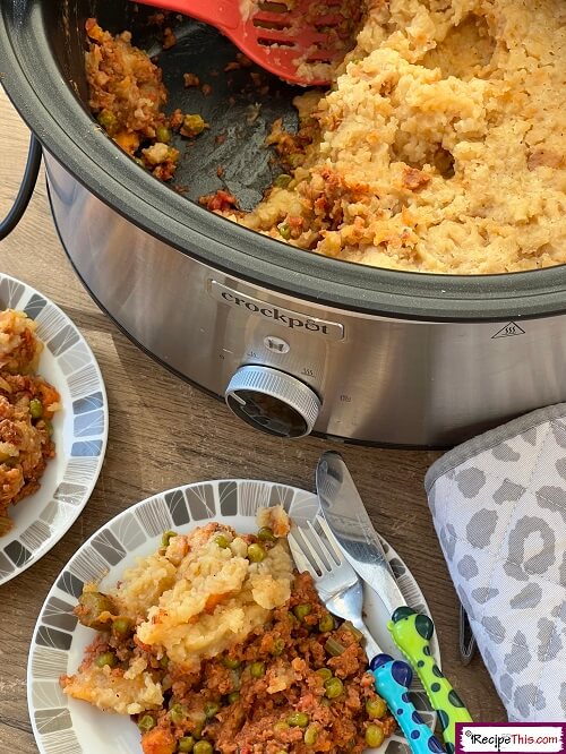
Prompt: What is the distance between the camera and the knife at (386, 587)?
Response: 86.2 centimetres.

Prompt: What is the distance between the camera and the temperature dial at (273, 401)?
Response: 82.9 centimetres.

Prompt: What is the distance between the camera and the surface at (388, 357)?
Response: 80.0 centimetres.

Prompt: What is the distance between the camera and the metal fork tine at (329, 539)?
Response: 87.8 centimetres.

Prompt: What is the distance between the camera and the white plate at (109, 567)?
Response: 87.6 centimetres.

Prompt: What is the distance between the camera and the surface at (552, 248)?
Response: 84.3 centimetres.

